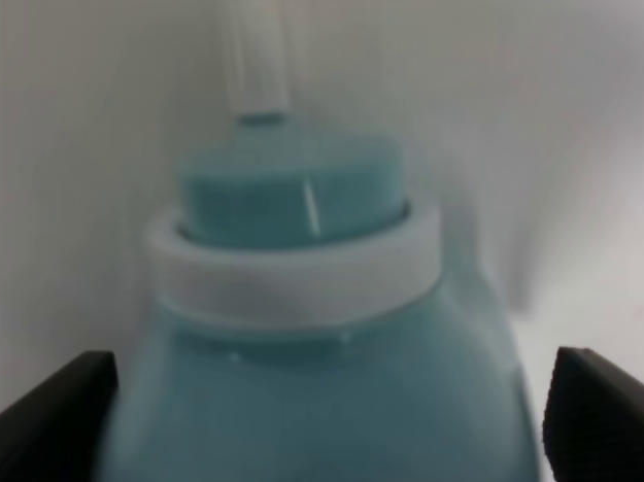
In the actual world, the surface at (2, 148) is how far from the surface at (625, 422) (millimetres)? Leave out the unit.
127

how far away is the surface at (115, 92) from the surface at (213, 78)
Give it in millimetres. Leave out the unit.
20

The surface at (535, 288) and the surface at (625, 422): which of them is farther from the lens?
surface at (535, 288)

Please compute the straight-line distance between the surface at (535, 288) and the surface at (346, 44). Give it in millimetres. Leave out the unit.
65

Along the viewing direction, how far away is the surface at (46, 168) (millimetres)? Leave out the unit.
134

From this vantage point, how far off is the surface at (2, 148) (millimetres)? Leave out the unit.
133

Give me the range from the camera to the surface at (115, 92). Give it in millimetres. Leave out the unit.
128

